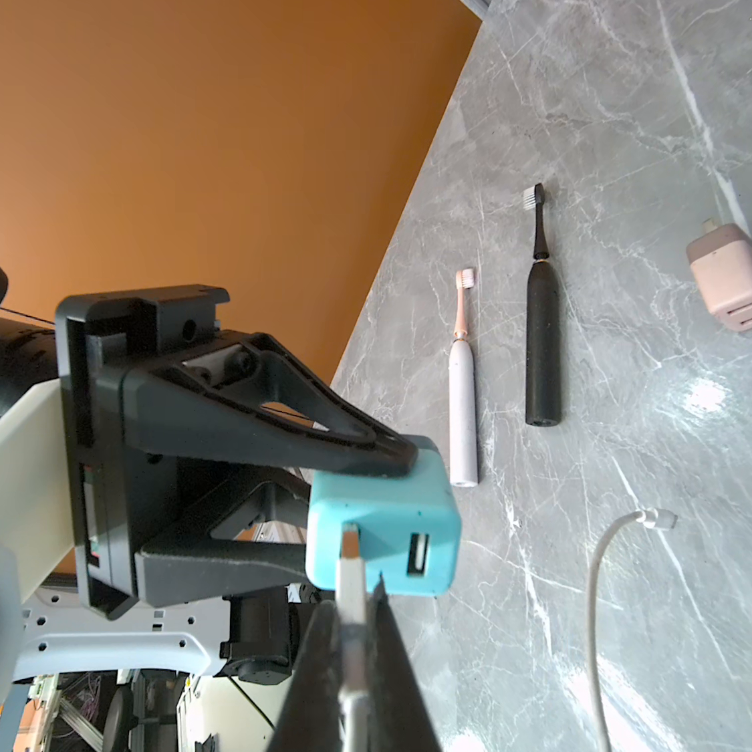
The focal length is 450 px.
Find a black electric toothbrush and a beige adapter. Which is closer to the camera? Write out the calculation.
Black electric toothbrush: pixel (543, 406), depth ~ 35.3 cm
Beige adapter: pixel (730, 269), depth ~ 24.9 cm
Compare the depths: 24.9 < 35.3
Answer: beige adapter
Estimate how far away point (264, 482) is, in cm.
16.9
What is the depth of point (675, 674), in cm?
25.6
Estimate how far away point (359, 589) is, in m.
0.093
